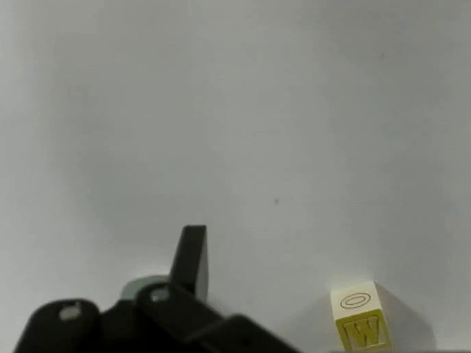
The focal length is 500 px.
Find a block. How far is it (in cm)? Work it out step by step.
Location: (358, 311)
Edges: (336, 326), (384, 313)
Apparent span = √((384 - 336)² + (326 - 313)²) = 50 px
Real span ≈ 3.0 cm
Depth = focal length × real span / apparent span = 500 × 3.0 / 50 = 30.0 cm
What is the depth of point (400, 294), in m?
0.329
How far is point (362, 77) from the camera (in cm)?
27.9
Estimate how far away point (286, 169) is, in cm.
30.3
